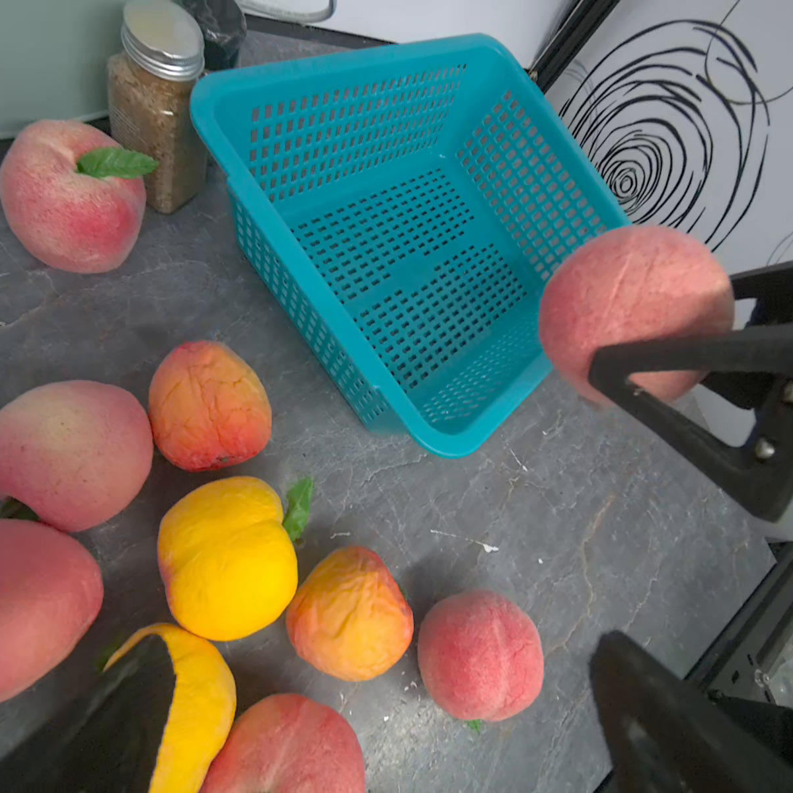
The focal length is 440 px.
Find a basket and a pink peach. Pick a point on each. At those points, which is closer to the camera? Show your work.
Basket: at (417, 191), depth ≈ 47.1 cm
Pink peach: at (73, 216), depth ≈ 24.5 cm
Depths: 24.5 < 47.1
Answer: pink peach
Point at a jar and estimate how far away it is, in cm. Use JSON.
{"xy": [157, 67], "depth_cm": 24.8}
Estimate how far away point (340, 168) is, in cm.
39.7
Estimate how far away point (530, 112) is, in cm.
44.1
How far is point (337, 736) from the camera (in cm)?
22.5
